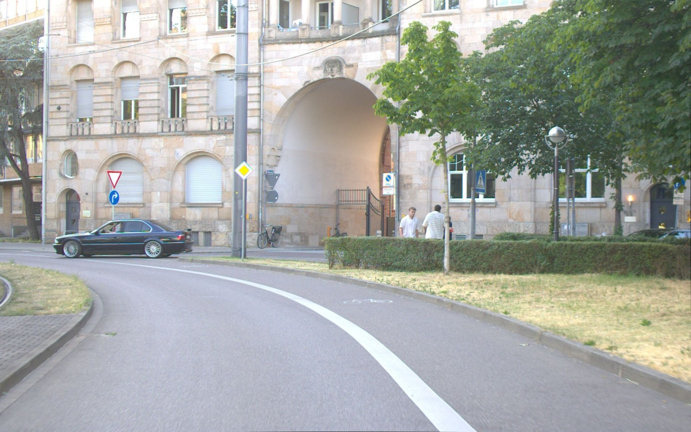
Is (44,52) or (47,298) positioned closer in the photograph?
(47,298)

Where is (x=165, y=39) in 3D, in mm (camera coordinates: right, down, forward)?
(-8815, -8474, 61162)

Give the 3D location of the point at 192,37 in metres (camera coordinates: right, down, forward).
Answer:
(-7.42, -8.54, 60.84)

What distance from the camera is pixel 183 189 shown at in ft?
199

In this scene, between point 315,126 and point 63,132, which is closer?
point 315,126

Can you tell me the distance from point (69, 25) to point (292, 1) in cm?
1329

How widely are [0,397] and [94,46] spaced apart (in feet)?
178

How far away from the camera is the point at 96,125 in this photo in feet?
210

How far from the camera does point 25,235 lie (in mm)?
78626

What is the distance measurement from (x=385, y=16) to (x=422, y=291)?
31042mm

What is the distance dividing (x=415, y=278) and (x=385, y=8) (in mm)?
28749

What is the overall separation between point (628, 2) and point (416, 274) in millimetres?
9679

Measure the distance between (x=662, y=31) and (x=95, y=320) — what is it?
37.8 ft

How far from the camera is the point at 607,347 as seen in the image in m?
14.8

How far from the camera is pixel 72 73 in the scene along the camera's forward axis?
64188 mm

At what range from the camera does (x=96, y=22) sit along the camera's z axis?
64.0 metres

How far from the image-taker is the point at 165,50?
201 feet

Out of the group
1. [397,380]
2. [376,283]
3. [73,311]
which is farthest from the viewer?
[376,283]

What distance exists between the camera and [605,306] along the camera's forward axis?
20749 millimetres

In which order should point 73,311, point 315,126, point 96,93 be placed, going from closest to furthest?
1. point 73,311
2. point 315,126
3. point 96,93

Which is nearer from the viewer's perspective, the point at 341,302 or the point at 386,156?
the point at 341,302

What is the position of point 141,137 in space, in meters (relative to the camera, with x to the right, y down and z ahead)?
(-10.08, -3.69, 61.83)

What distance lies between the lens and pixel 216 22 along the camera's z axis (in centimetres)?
5954
